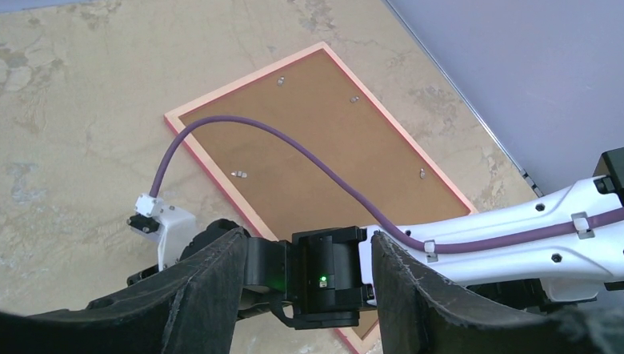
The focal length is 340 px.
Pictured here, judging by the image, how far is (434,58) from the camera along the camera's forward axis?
82.3 cm

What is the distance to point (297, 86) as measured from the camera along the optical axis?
2.023 ft

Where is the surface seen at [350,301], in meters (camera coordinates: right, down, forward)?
(0.031, 0.100, 0.273)

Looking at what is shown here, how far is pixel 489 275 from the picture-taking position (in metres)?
0.229

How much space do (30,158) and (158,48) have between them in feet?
0.807

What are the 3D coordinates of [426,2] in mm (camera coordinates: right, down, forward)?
(268, -408, 793)

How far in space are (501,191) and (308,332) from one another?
1.551ft

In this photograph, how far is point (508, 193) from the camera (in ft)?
2.198

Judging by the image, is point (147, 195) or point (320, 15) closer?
point (147, 195)

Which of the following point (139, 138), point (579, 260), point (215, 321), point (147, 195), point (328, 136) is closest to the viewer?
point (215, 321)

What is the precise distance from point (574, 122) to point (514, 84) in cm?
13.8

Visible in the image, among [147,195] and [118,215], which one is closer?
[147,195]

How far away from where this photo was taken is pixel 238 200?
0.496m

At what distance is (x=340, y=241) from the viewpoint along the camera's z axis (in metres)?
0.293

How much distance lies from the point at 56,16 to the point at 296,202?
0.460m

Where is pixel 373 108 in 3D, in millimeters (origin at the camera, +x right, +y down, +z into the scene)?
(116, -129, 648)

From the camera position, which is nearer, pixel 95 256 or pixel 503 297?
pixel 503 297

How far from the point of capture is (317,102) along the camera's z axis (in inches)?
24.26

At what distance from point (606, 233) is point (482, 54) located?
2.103 ft

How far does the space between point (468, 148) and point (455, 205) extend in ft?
0.474

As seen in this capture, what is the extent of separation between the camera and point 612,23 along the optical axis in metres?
0.539

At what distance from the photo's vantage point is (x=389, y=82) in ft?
2.285

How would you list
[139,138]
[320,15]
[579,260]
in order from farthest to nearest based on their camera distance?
[320,15] → [139,138] → [579,260]
